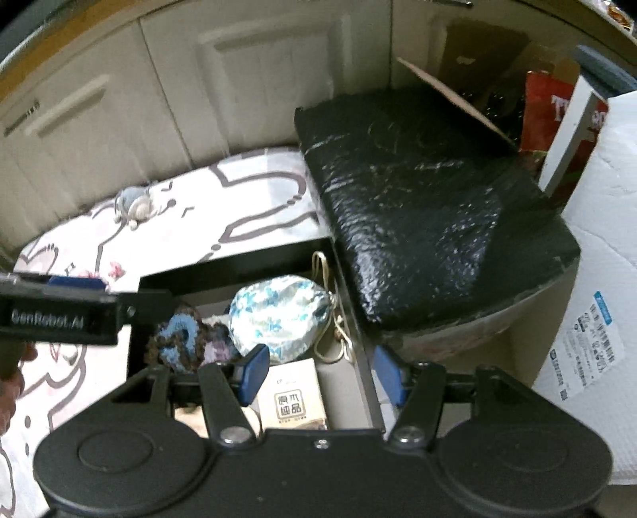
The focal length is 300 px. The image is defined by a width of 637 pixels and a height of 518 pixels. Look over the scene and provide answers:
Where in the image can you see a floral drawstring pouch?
[278,314]

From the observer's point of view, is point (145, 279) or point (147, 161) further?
point (147, 161)

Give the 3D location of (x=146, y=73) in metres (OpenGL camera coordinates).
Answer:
(-0.275, 0.314, -0.313)

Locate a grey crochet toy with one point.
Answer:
(135,205)

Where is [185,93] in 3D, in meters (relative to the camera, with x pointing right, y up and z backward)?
(-0.212, 0.279, -0.352)

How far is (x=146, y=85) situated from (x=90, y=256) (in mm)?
275

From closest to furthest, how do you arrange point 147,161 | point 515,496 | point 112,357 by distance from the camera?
point 515,496 → point 112,357 → point 147,161

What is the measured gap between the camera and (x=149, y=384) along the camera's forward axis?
73 millimetres

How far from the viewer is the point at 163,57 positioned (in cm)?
29.6

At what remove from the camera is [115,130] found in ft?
1.14

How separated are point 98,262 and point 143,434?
39.8cm

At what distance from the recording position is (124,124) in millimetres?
351

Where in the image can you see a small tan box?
(290, 393)

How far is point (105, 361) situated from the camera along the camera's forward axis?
270 mm

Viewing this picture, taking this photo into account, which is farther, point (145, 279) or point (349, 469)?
point (145, 279)

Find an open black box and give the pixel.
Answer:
(239,265)

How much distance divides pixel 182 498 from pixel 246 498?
0.01 m

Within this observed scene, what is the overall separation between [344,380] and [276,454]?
0.23m

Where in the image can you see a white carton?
(593, 279)

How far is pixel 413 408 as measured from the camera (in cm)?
6.5

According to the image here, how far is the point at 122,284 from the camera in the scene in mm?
311

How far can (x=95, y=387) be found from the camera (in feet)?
0.84
